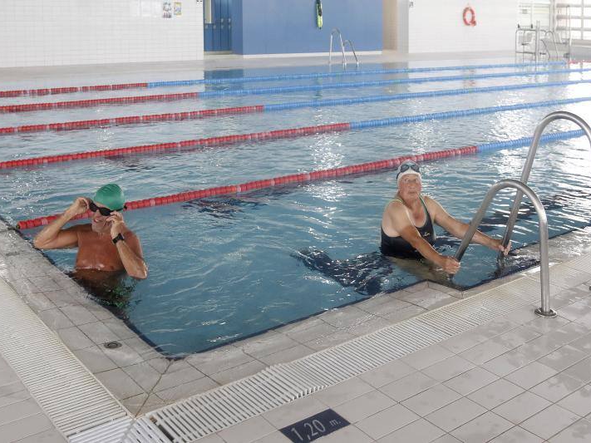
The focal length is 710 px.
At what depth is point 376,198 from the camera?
7035 mm

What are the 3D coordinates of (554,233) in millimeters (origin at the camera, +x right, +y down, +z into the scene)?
(2159, 97, 5944)

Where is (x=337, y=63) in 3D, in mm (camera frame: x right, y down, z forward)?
(1299, -4939, 22327)

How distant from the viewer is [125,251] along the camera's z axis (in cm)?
438

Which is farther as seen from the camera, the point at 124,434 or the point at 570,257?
the point at 570,257

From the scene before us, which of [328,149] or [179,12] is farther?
[179,12]

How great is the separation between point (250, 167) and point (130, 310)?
400cm

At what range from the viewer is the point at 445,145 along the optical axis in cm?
963

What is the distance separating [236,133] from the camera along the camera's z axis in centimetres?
1025

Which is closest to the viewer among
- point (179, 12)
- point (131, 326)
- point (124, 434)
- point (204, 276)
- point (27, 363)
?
point (124, 434)

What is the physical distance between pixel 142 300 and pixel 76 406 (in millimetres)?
1798

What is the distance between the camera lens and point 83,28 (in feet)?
64.2

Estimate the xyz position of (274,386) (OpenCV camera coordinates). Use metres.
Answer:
(-0.09, 0.70, 3.02)

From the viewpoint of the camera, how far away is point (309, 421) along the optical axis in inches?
108

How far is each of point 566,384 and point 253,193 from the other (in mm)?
4505

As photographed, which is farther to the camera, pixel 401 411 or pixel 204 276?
pixel 204 276

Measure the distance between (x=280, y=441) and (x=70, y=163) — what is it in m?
6.57

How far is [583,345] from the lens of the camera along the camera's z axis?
3382 millimetres

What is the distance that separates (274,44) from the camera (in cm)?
2459

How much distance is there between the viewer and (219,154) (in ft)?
29.7

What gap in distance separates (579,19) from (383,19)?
29.9 feet

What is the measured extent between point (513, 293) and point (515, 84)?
13912 mm

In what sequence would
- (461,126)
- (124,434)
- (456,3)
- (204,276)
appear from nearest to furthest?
1. (124,434)
2. (204,276)
3. (461,126)
4. (456,3)
